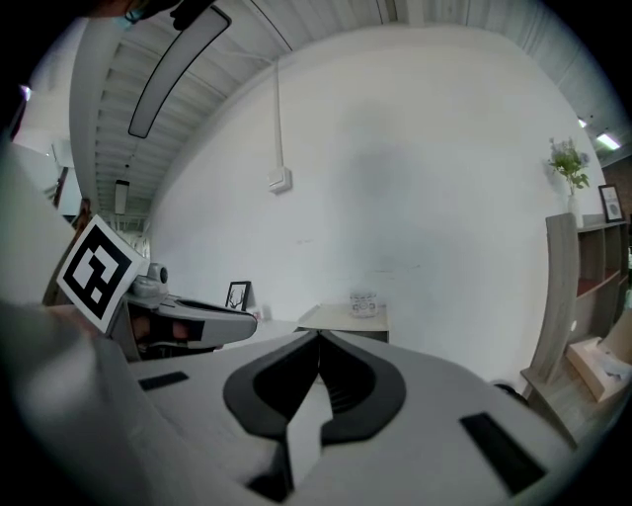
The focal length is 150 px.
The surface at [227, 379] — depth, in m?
0.044 meters
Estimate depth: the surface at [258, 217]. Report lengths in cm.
62.7 centimeters
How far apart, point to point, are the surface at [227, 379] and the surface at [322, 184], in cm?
55.1 centimeters
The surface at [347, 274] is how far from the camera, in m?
0.479 meters
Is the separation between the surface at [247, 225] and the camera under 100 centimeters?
yep
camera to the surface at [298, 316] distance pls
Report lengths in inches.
22.0 inches
